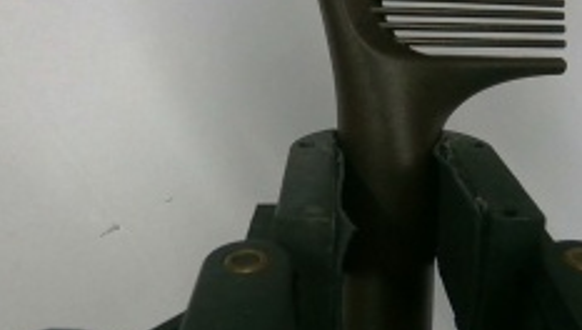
Q1. What is the true 3D distance from the surface at <106, 131> to the surface at <31, 121>? A rough figure will do.
A1. 22 mm.

Q2. What distance separates the surface at <515, 303> from the surface at <196, 253>? A rough figure will do.
A2. 112 mm.

Q3. Depth of the surface at <168, 301> from the viewer? A rough figure will do.
A3. 166 mm.

